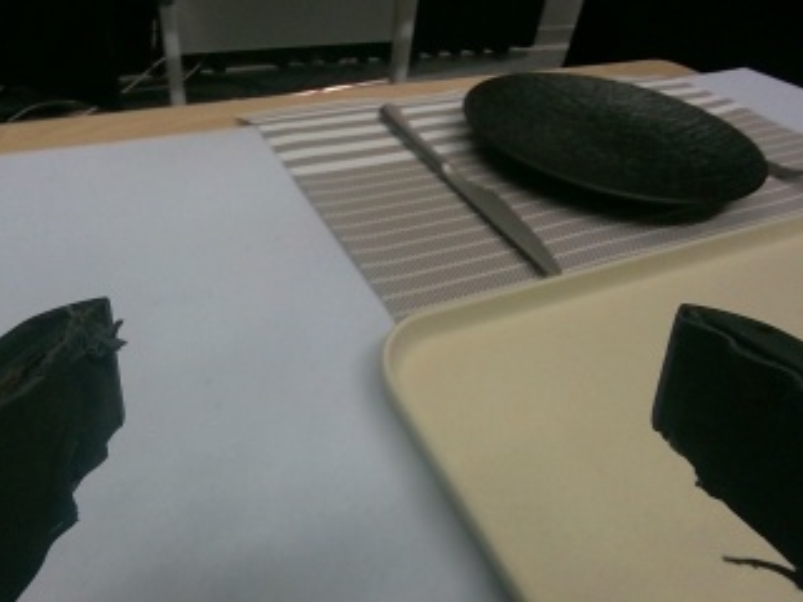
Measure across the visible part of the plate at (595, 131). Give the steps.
Actual span ≈ 20.3 cm
Opposite edges: (466, 108), (766, 168)
Span in pixels = sqrt((766 - 466)^2 + (168 - 108)^2) = 306 px
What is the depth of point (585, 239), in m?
0.321
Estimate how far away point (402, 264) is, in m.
0.292
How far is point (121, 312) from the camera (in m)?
0.252
